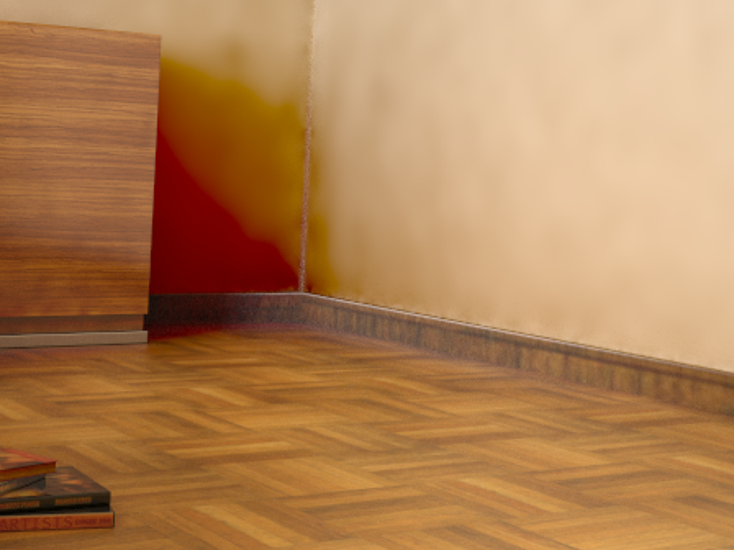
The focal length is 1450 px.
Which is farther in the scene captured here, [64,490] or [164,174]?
[164,174]

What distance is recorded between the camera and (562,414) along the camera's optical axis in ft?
11.0

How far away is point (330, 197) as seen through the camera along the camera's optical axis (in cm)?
488

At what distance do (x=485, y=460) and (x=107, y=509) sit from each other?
85cm

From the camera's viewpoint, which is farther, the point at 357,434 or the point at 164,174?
the point at 164,174

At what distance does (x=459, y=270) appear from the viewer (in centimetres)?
430

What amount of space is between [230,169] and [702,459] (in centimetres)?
233

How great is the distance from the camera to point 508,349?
411cm

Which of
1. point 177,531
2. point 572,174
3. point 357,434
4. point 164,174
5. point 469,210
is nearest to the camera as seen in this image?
point 177,531

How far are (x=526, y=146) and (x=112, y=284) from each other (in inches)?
48.8

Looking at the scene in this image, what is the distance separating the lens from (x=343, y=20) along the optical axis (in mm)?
4807

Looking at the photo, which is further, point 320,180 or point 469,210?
point 320,180

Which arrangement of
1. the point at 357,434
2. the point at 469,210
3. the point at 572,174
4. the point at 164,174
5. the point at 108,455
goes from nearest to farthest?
the point at 108,455
the point at 357,434
the point at 572,174
the point at 469,210
the point at 164,174

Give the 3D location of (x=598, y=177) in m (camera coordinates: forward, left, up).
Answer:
(3.80, -0.61, 0.26)

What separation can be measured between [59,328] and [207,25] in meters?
1.20

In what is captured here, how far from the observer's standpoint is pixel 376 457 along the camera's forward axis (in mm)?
2779

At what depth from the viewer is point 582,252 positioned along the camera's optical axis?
3.86m

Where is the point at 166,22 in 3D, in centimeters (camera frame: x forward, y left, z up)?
(465, 66, 82)

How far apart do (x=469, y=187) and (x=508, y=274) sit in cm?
30

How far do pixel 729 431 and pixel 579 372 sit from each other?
685 mm

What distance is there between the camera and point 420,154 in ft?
14.6

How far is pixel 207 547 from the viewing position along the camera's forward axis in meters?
2.10

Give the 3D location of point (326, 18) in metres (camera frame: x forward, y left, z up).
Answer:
(4.89, 0.14, 0.88)
